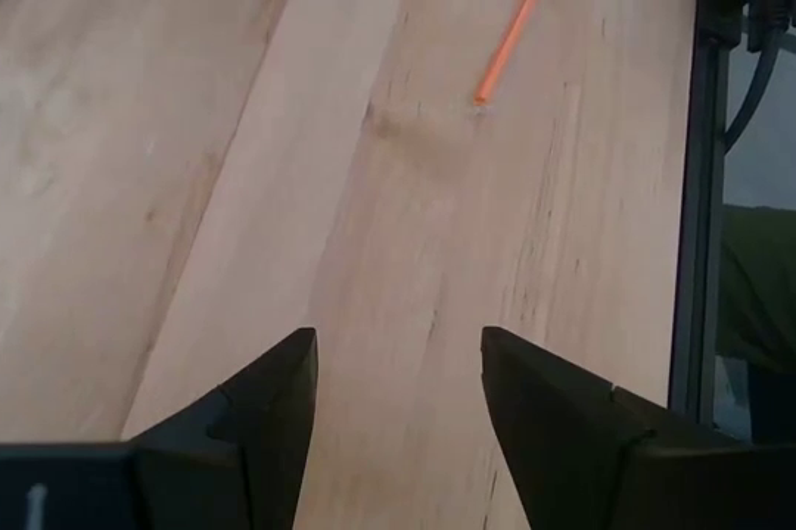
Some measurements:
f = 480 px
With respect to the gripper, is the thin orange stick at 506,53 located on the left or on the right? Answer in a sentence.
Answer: The answer is right.
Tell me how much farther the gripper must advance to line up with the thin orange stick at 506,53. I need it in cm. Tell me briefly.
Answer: Estimated 14.5cm.
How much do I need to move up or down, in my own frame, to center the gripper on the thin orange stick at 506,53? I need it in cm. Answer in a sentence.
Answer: You need 7.4cm up.
